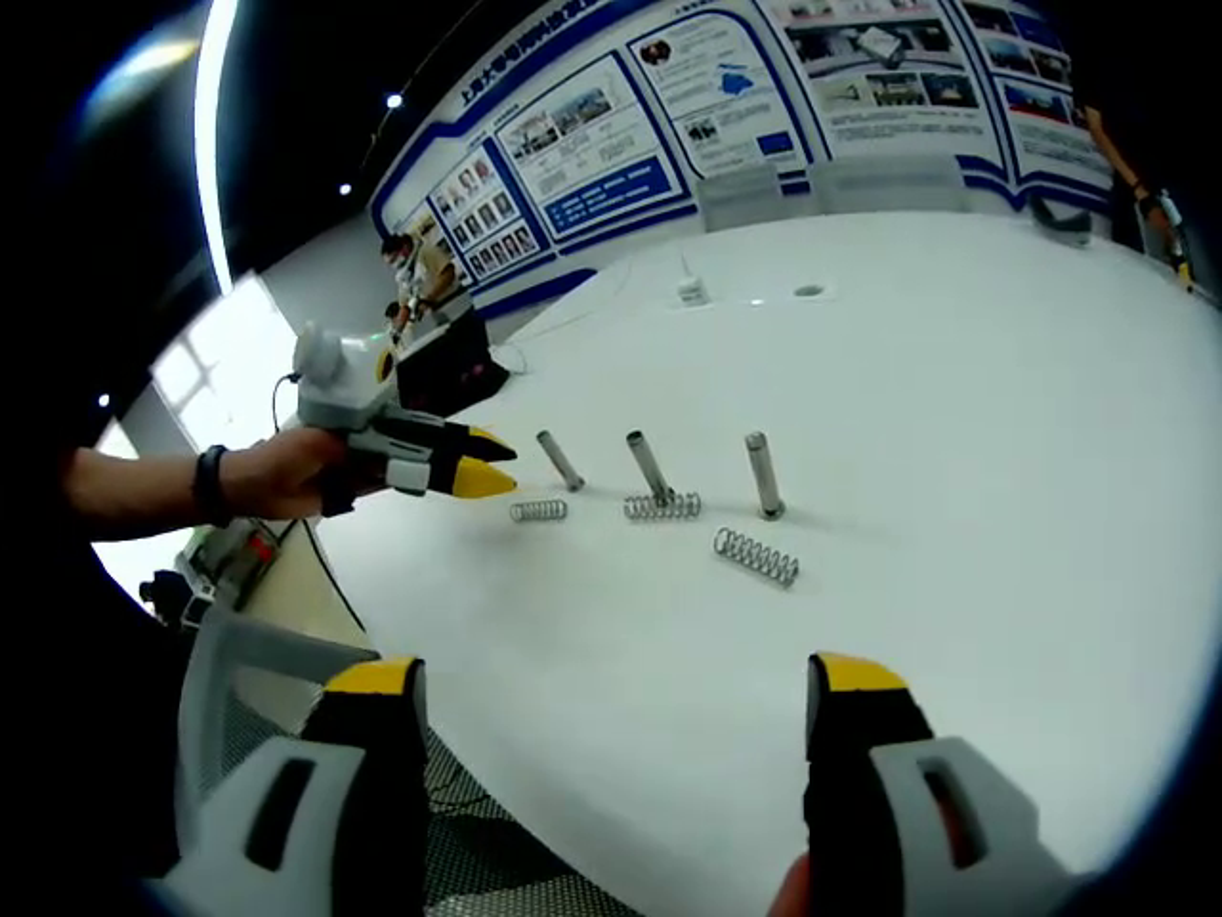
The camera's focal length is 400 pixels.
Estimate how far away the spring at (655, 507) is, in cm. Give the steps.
Real span: about 5.3 cm
Edge pixels: (625, 509), (699, 505)
Span in the image = sqrt((699 - 625)^2 + (509 - 505)^2) = 74 px
Depth = focal length * real span / span in the image = 400 * 5.3 / 74 = 28.6 cm
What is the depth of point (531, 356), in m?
0.696
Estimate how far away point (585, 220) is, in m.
2.352
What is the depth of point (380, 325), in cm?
377.4
